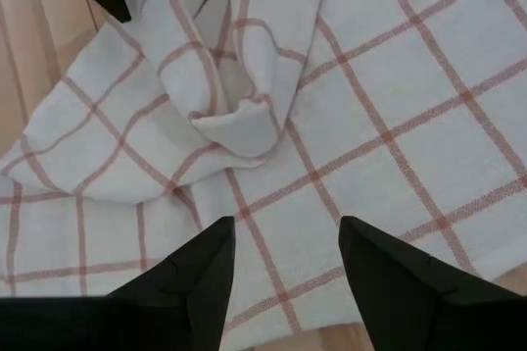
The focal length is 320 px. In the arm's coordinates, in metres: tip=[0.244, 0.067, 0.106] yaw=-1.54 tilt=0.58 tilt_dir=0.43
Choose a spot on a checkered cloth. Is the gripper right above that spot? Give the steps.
Checkered cloth: at (287, 114)
Going straight down, the gripper lands at: (320, 232)
Error right in the image ≈ -0.021 m
Error up in the image ≈ 0.081 m
Image right, in the arm's axes = (cos(yaw), sin(yaw)) = (cos(-1.54), sin(-1.54)) = (0.031, -1.000)
Image up, in the arm's axes = (-sin(yaw), cos(yaw)) = (1.000, 0.031)
Move = error right · image right + error up · image up = -0.021 · (0.031, -1.000) + 0.081 · (1.000, 0.031) = (0.080, 0.024) m
New position = tip + move = (0.244, 0.067) + (0.080, 0.024) = (0.324, 0.091) m
Distance to move = √(0.080² + 0.024²) = 0.084 m
Lined up (within 0.02 m)? 0.084 ≥ 0.02, so no
